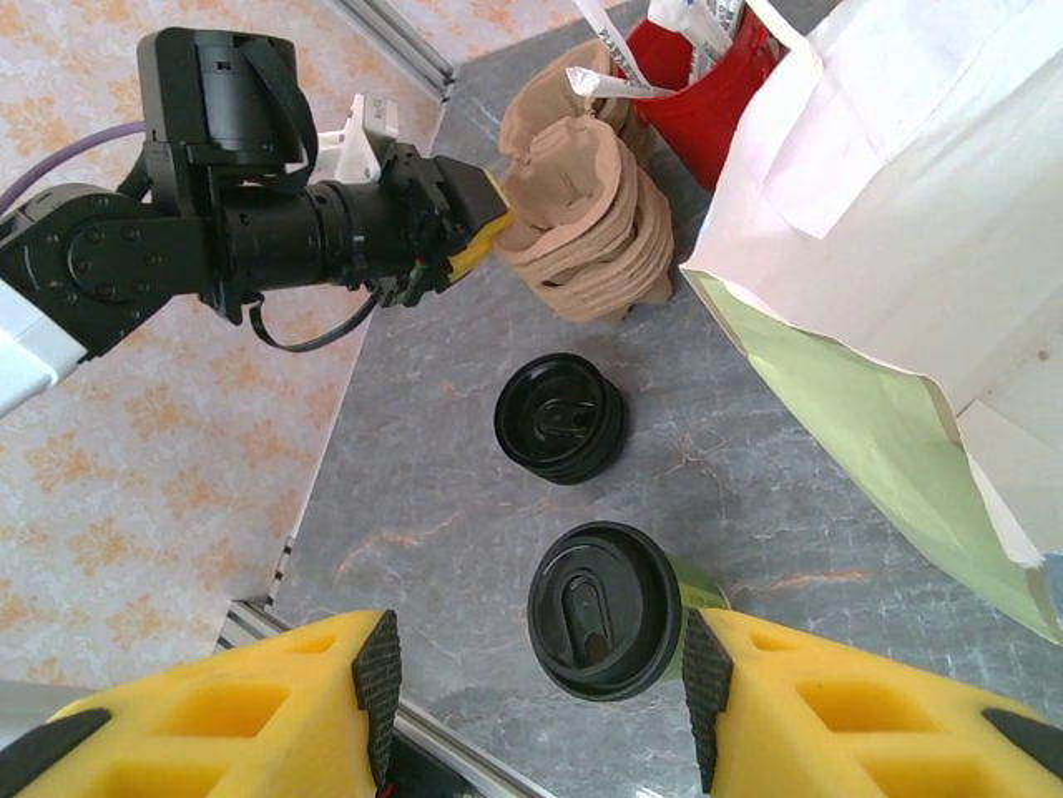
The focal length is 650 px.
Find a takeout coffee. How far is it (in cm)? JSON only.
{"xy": [603, 610], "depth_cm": 31.9}
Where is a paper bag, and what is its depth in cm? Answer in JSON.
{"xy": [881, 283], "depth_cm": 23.2}
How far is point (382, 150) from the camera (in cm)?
41.6
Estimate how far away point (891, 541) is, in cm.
35.8
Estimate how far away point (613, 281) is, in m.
0.446
